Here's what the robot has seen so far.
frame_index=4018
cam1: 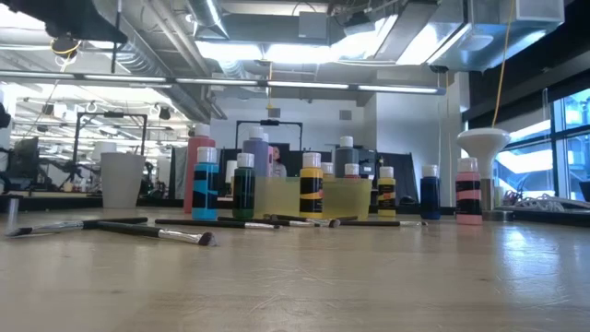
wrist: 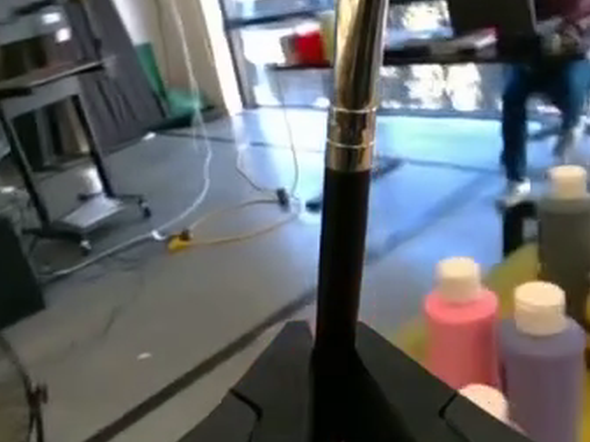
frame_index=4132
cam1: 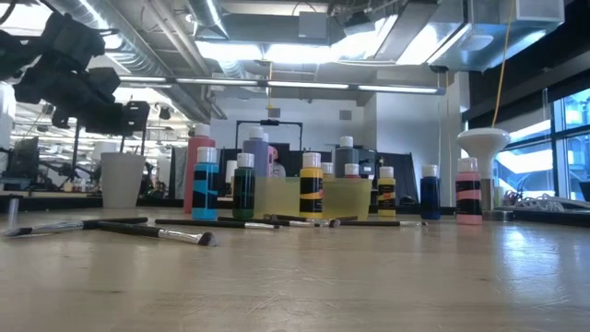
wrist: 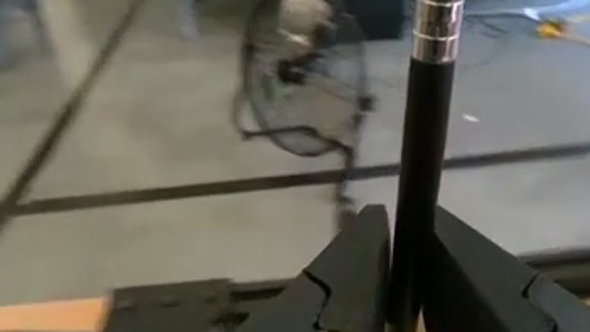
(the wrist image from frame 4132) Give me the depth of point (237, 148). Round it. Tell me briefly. In camera coordinates, point (237, 148) has a depth of 2.0 m.
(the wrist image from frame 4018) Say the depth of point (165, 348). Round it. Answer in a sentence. Relative to the camera, point (165, 348) sits at a depth of 2.1 m.
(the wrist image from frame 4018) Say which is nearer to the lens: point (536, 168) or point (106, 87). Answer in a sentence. Of point (536, 168) and point (106, 87), the camera is closer to point (536, 168).
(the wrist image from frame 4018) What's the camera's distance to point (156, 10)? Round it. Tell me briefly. Point (156, 10) is at a depth of 5.0 m.
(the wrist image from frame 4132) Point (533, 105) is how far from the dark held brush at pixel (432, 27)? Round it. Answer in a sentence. The vector from the dark held brush at pixel (432, 27) to point (533, 105) has a length of 2.2 m.
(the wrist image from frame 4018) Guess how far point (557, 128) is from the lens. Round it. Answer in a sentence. Seen from the camera, point (557, 128) lies at a depth of 3.0 m.
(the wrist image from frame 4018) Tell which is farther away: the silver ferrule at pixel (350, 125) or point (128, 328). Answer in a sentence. Of the silver ferrule at pixel (350, 125) and point (128, 328), the more distant from the viewpoint is point (128, 328).
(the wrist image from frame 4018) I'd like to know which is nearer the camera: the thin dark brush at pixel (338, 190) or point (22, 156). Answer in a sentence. The thin dark brush at pixel (338, 190) and point (22, 156) differ in depth, and the closer of them is the thin dark brush at pixel (338, 190).
